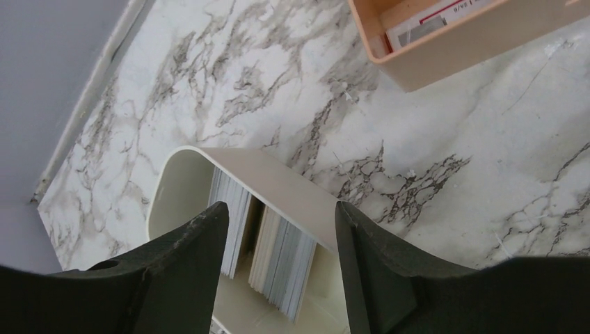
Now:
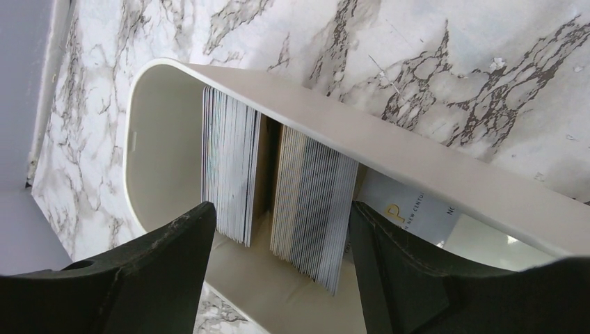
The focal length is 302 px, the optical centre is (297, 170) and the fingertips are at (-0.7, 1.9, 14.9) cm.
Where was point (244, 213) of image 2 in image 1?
[233, 256]
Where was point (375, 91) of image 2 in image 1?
[335, 176]
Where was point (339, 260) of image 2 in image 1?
[295, 297]
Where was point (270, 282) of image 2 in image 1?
[245, 308]
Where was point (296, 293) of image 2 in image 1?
[263, 317]
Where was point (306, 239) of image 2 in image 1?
[276, 278]
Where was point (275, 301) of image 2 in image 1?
[247, 322]
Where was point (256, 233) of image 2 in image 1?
[239, 270]
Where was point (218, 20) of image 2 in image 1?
[230, 105]
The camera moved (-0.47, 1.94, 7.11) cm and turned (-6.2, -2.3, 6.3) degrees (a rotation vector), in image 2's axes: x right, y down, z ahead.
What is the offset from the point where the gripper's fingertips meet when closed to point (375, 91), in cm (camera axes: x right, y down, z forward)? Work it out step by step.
Same point in image 1: (335, 176)
Lens distortion: small
Without the rotation = (335, 176) rotated by (6.2, 2.3, -6.3) degrees = (346, 138)
Disparity in y = 138 - 91 = 47 px
Pixels from centre = 138 - 170 = -32 px
Depth = (focal length × move down - pixels from centre × move ahead) / disparity = (302 × 1.94 - (-32) × 7.11) / 47 = (585.88 - (-227.52)) / 47 = 813.4 / 47 = 17.3 cm
Right of the camera = (x - centre x) × depth / focal length = (375 - 297) × 17.3 / 302 = 4.5 cm
Down from the camera = (y - centre y) × depth / focal length = (91 - 170) × 17.3 / 302 = -4.5 cm
From the fingertips = (right, down, depth) - fingertips = (4.5, -4.5, 17.3) - (-0.7, 1.9, 14.9) = (5.2, -6.4, 2.4) cm
Would the fingertips close on that exact spot? no
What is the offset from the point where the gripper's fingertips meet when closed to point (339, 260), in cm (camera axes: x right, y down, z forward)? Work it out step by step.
Same point in image 1: (295, 297)
Lens distortion: small
Without the rotation = (295, 297) rotated by (6.2, 2.3, -6.3) degrees = (319, 259)
Disparity in x = 319 - 339 = -20 px
Pixels from centre = 319 - 297 = 22 px
Depth = (focal length × move right - pixels from centre × move ahead) / disparity = (302 × (-0.47) - 22 × 7.11) / (-20) = (-141.94 - 156.42) / (-20) = -298.36 / (-20) = 14.9 cm
Right of the camera = (x - centre x) × depth / focal length = (339 - 297) × 14.9 / 302 = 2.1 cm
Down from the camera = (y - centre y) × depth / focal length = (260 - 170) × 14.9 / 302 = 4.4 cm
From the fingertips = (right, down, depth) - fingertips = (2.1, 4.4, 14.9) - (-0.7, 1.9, 14.9) = (2.8, 2.5, 0.0) cm
Would the fingertips close on that exact spot? maybe
